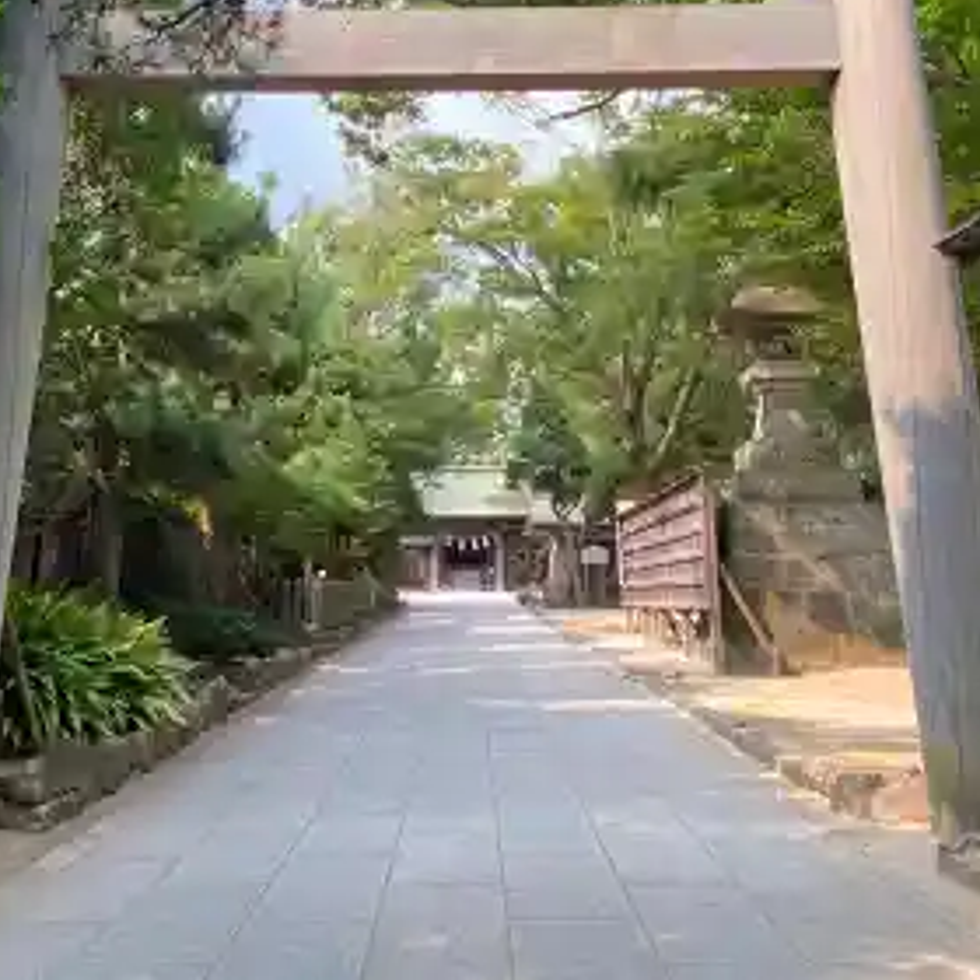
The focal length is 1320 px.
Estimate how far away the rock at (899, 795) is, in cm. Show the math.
Endpoints: (870, 805), (928, 805)
Real span ~ 30.6 cm
Apparent span = 928 - 870 = 58 px
Depth = focal length * real span / apparent span = 1320 * 30.6 / 58 = 696.4 cm
